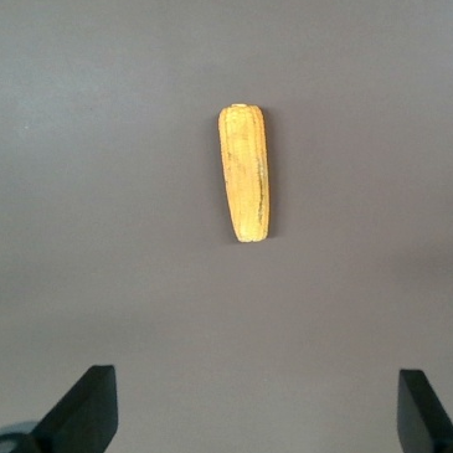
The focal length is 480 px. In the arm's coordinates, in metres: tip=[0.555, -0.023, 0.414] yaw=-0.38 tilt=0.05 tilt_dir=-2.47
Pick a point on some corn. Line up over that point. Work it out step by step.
Corn: pixel (242, 128)
Where the gripper would land: (290, 199)
Error right in the picture ≈ -0.049 m
Error up in the picture ≈ 0.085 m
Picture right, in the arm's axes = (cos(yaw), sin(yaw)) = (cos(-0.38), sin(-0.38)) = (0.929, -0.371)
Picture up, in the arm's axes = (-sin(yaw), cos(yaw)) = (0.371, 0.929)
Move = error right * picture right + error up * picture up = -0.049 * (0.929, -0.371) + 0.085 * (0.371, 0.929) = (-0.014, 0.097) m
Target = tip + move = (0.555, -0.023) + (-0.014, 0.097) = (0.541, 0.074) m
Distance to move = sqrt((-0.014)^2 + 0.097^2) = 0.098 m
Lined up already (within 0.02 m)? 0.098 >= 0.02, so no
